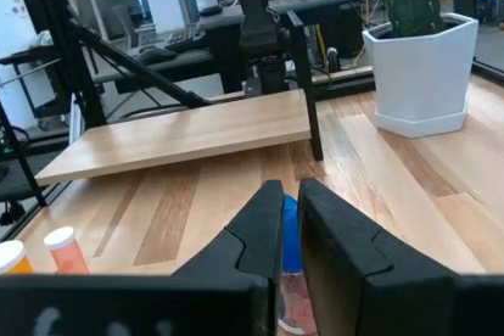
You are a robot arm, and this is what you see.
Which way should the small bottle located at x=60, y=241 slide to get farther from the centre of the photo, left or right? Answer: left
To slide the small bottle located at x=60, y=241 away from the centre of the photo, which side of it should I push, left or right? Answer: right
